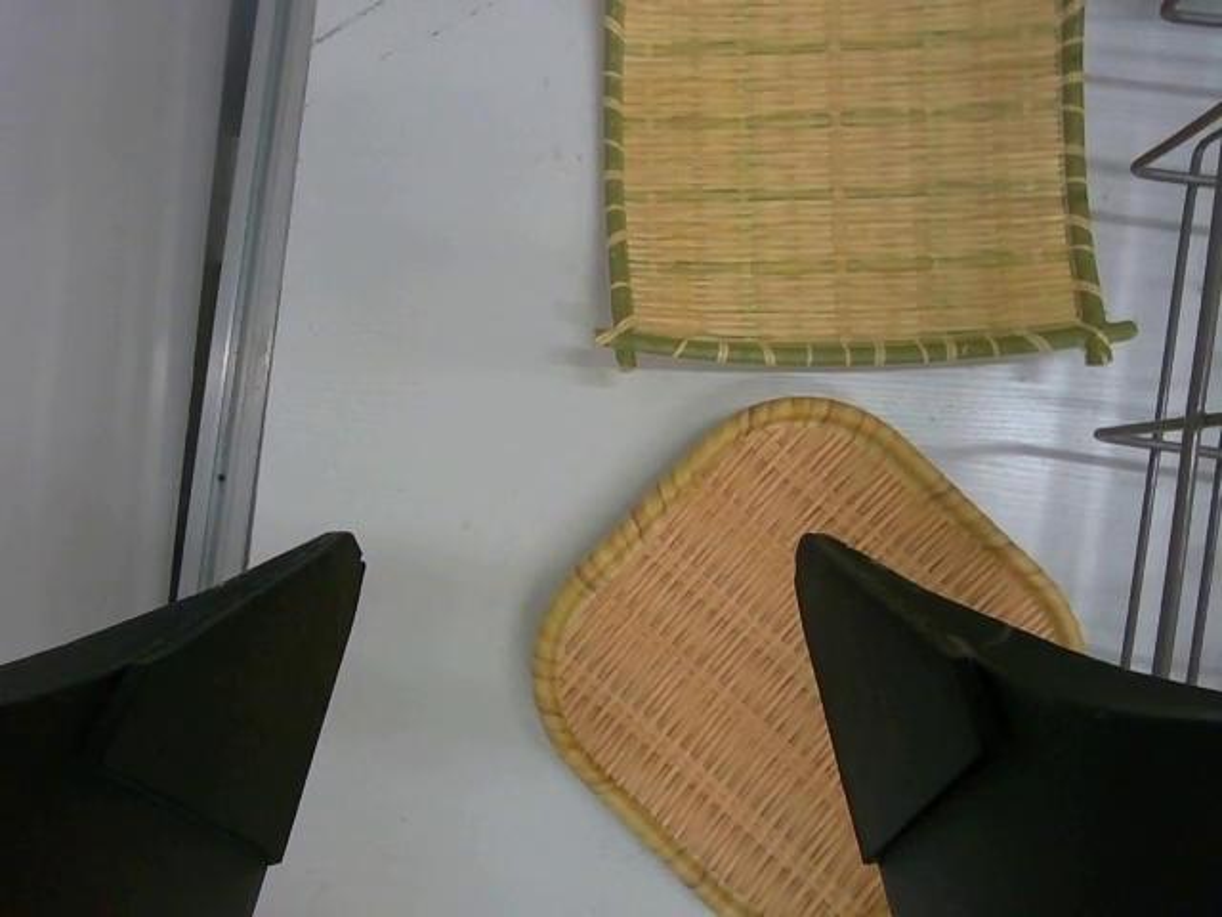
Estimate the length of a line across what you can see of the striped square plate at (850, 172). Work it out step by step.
True span ≈ 21.1 cm
Edge pixels: (604, 184), (1085, 184)
Apparent span = 1085 - 604 = 481 px
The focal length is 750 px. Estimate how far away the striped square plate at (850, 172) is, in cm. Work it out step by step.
Depth = focal length · true span / apparent span = 750 · 21.1 / 481 = 32.9 cm
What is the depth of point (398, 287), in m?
0.349
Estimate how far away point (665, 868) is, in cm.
33.4
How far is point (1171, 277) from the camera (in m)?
0.330
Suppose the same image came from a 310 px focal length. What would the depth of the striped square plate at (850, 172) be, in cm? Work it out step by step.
Depth = focal length · true span / apparent span = 310 · 21.1 / 481 = 13.6 cm
